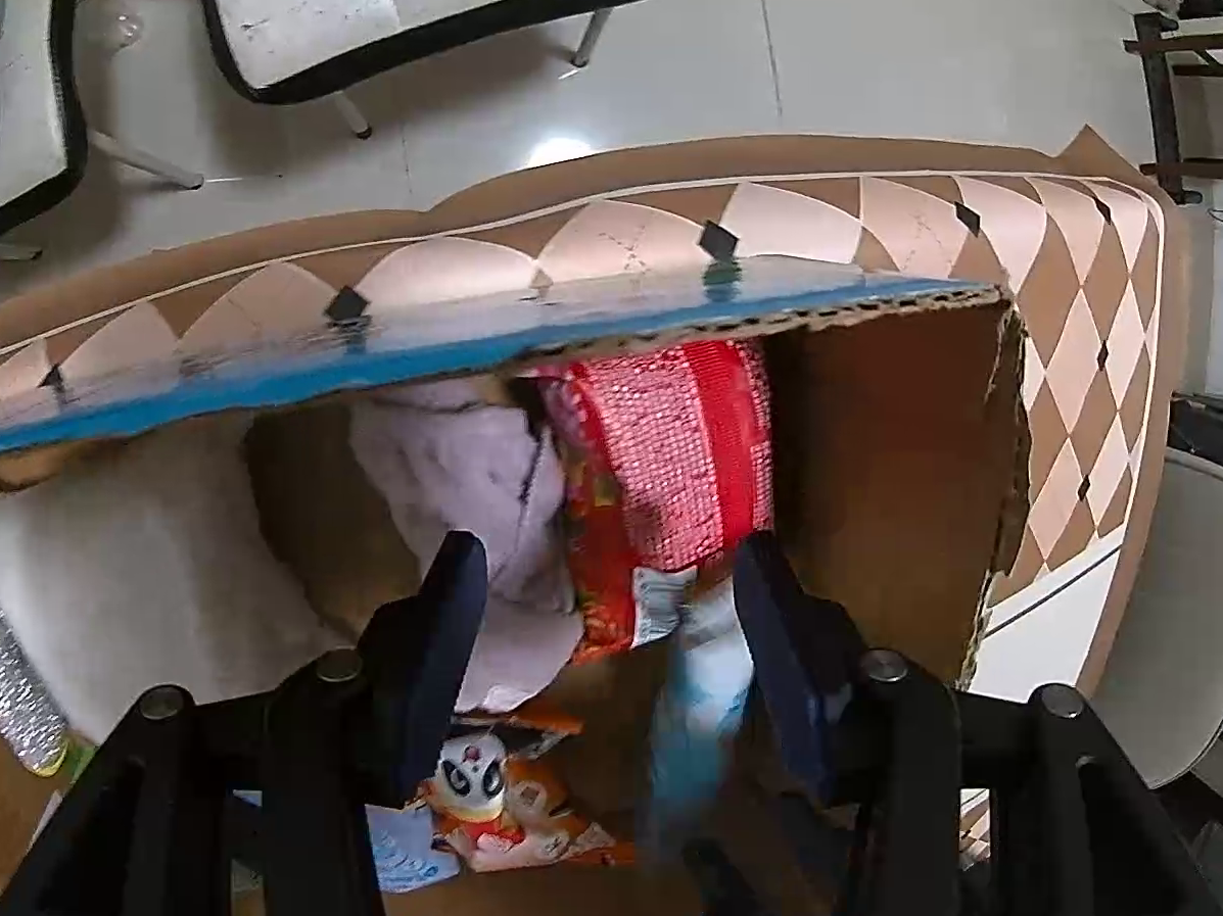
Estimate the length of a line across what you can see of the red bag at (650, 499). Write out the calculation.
Real size: about 5.3 cm
Opposite edges: (565, 510), (770, 485)
Size in pixels = sqrt((770 - 565)^2 + (510 - 485)^2) = 207 px
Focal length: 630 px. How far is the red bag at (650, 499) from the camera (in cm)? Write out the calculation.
Depth = focal length * real size / size in pixels = 630 * 5.3 / 207 = 16.1 cm
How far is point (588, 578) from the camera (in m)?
0.160
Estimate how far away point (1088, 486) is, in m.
0.277
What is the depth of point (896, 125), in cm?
92.5
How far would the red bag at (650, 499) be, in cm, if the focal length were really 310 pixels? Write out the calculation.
Depth = focal length * real size / size in pixels = 310 * 5.3 / 207 = 7.9 cm
